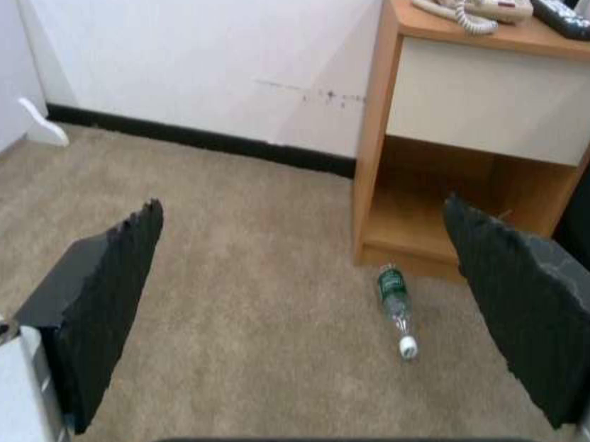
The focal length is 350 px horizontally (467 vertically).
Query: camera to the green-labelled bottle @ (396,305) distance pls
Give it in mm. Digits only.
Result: 768
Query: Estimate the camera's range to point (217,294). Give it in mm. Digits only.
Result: 785
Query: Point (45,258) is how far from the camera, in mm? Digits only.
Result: 792
